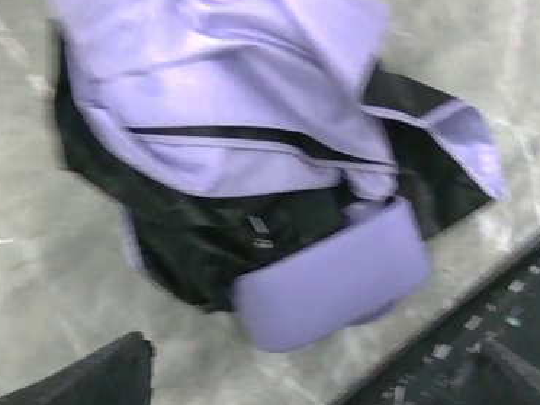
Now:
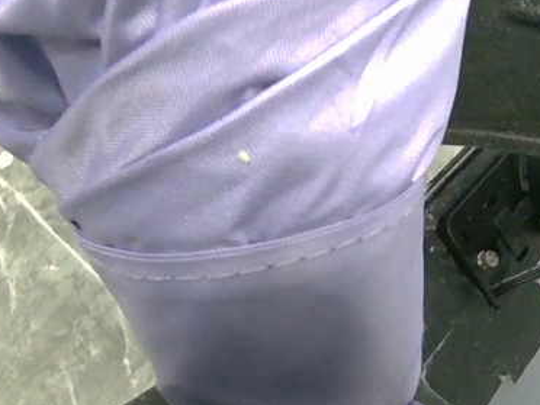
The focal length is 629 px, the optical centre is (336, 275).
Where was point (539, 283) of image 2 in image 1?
out of view
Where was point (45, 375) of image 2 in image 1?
hidden
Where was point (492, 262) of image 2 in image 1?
out of view
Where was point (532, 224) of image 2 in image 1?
out of view
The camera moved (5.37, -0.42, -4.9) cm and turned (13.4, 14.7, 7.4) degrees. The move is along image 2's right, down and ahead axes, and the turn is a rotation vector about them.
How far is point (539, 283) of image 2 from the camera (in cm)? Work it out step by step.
In image 1: out of view, so can't triangulate
Estimated depth ≈ 42.6 cm
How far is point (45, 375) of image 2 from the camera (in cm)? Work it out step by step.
In image 1: hidden, so can't triangulate
Estimated depth ≈ 24.6 cm
